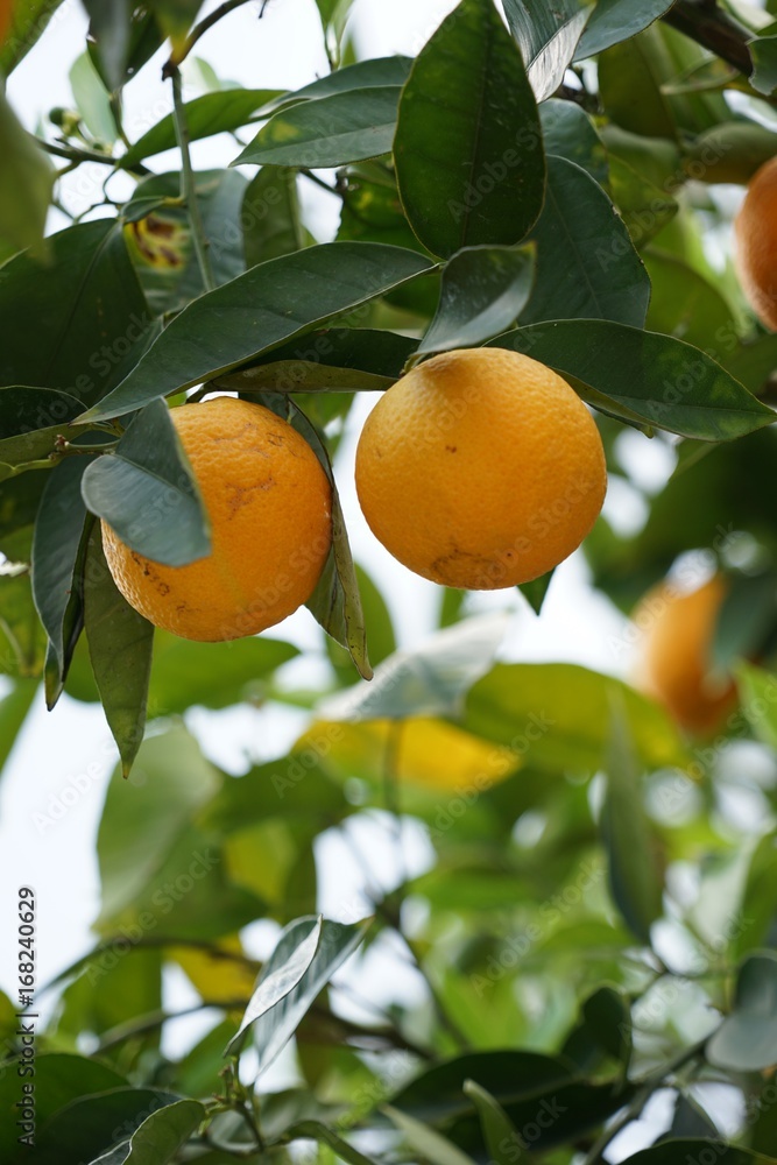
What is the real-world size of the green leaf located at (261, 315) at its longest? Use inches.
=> Looks like 4.0 in.
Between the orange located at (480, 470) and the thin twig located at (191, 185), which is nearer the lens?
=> The orange sits closer.
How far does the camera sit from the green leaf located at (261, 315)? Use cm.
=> Approximately 48.8 cm.
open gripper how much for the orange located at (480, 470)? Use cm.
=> About 6.8 cm across.
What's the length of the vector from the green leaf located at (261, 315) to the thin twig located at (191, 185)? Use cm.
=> About 8.9 cm.
